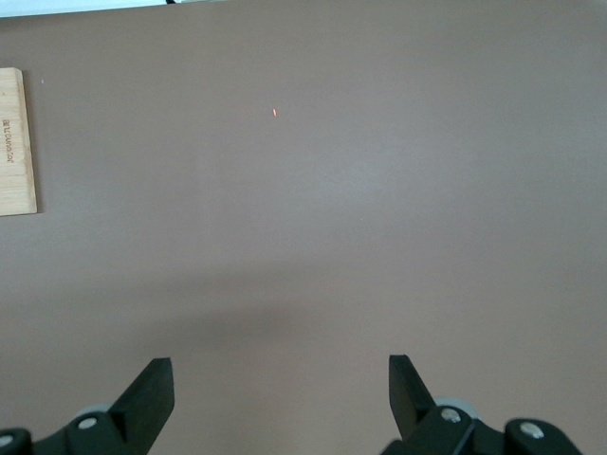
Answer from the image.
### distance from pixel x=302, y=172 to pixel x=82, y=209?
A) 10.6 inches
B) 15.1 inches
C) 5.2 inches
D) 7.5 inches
B)

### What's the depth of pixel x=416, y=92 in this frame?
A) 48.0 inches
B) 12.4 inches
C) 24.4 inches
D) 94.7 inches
C)

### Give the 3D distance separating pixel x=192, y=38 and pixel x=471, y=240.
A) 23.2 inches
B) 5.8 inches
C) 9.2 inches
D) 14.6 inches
A)

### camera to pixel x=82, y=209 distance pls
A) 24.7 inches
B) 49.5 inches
A)

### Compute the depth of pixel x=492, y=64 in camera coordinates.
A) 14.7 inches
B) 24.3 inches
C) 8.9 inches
B)

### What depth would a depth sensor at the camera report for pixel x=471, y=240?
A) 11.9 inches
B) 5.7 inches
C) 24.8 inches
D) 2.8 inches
C)

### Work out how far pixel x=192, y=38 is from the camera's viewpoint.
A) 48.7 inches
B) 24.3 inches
B)

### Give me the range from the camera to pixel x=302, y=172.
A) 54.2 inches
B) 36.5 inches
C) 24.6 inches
C)

